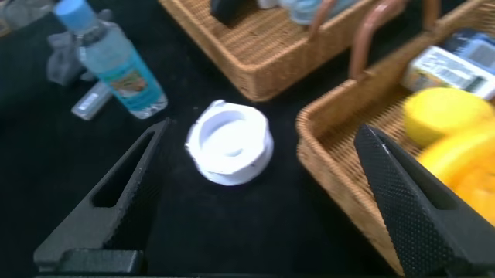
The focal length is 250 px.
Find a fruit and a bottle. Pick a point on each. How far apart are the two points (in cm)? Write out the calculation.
Fruit: pixel (442, 109), depth ≈ 24.1 cm
Bottle: pixel (110, 59), depth ≈ 29.5 cm
Difference across the image ≈ 35.7 cm
Depth difference = 29.5 - 24.1 = 5.4 cm
Distance = sqrt(difference across the image^2 + depth difference^2) = sqrt(35.7^2 + 5.4^2) = 36.1 cm
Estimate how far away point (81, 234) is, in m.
0.071
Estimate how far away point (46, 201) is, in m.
0.349
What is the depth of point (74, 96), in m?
0.445
